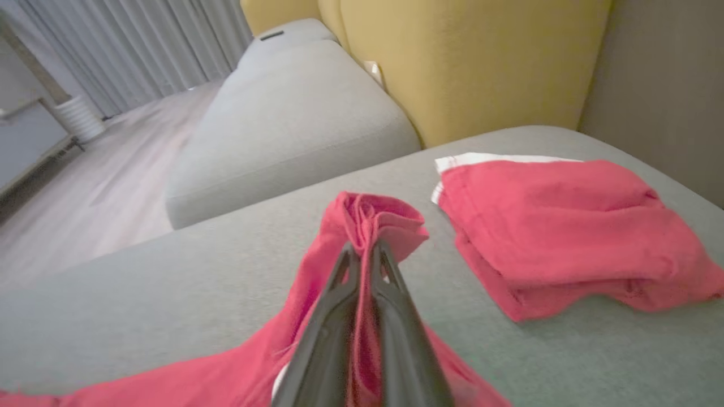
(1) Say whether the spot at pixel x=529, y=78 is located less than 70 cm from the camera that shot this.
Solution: Yes
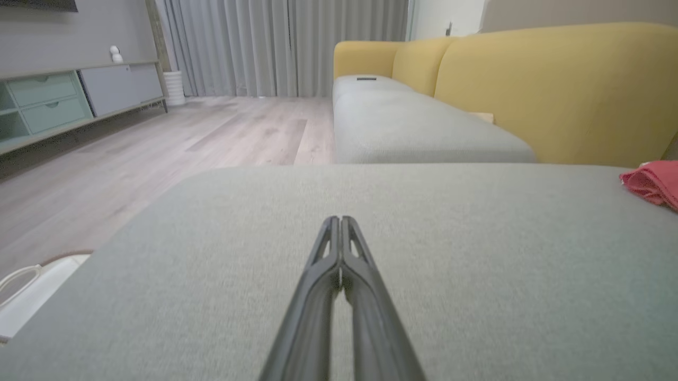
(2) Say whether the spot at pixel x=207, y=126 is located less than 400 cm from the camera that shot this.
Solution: Yes
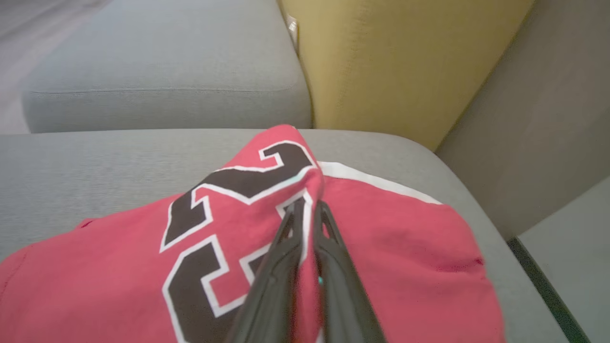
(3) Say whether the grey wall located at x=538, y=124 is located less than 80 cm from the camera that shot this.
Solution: Yes
